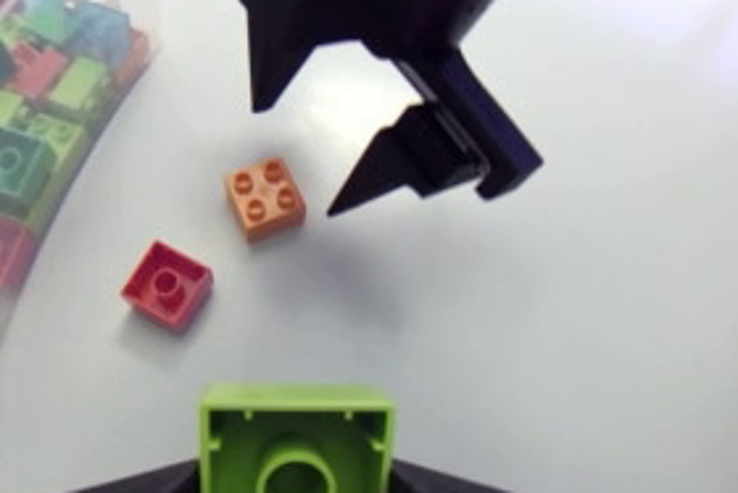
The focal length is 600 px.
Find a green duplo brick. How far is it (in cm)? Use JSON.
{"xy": [296, 438], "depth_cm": 9.5}
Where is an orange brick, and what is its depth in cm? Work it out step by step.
Location: (259, 188)
Edges: (235, 210), (296, 187)
Size in the image = √((296 - 235)² + (210 - 187)²) = 65 px
Physical size ≈ 3.2 cm
Distance from the camera = focal length × physical size / size in the image = 600 × 3.2 / 65 = 29.5 cm
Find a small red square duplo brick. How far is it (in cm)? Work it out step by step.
Location: (167, 288)
Edges: (149, 318), (186, 257)
Size in the image = √((186 - 149)² + (318 - 257)²) = 71 px
Physical size ≈ 3.4 cm
Distance from the camera = focal length × physical size / size in the image = 600 × 3.4 / 71 = 28.7 cm
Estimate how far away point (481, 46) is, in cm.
34.5
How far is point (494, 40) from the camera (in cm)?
34.7
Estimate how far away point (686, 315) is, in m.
0.299
